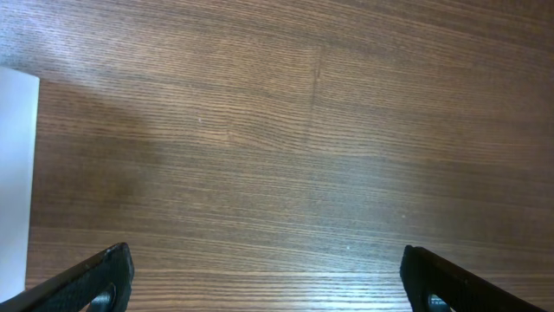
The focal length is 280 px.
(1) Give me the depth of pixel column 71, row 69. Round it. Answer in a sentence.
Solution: The camera is 9 inches from pixel column 71, row 69.
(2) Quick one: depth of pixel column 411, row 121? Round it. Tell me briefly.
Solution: Roughly 11 inches.
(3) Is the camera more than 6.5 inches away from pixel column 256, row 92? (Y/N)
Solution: Y
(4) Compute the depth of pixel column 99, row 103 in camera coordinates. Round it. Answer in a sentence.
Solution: It's roughly 9 inches from the lens.
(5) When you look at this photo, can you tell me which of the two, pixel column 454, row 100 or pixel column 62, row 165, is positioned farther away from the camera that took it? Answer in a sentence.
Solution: Pixel column 454, row 100, it's more distant.
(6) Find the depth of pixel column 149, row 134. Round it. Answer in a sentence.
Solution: Pixel column 149, row 134 sits about 10 inches away.
